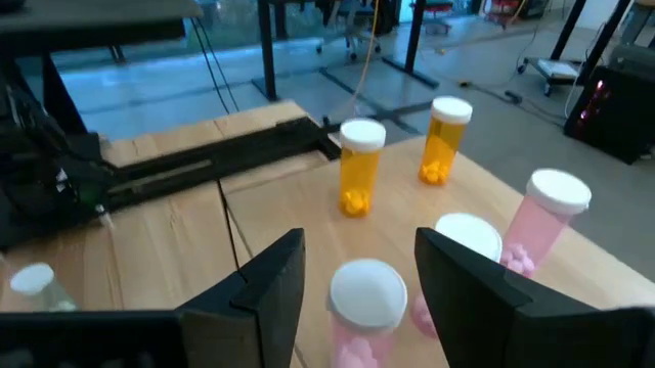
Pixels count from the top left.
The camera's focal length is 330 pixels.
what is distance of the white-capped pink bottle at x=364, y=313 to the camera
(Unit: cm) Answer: 10.8 cm, roughly.
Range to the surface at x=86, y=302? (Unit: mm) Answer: Somewhere near 326 mm.
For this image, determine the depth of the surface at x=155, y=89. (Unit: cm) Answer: It's roughly 262.3 cm from the lens.
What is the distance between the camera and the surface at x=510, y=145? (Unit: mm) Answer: Maybe 2182 mm.
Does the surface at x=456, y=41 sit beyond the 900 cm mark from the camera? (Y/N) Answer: N.
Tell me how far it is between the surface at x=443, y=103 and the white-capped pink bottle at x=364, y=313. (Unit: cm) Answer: ~16.6 cm
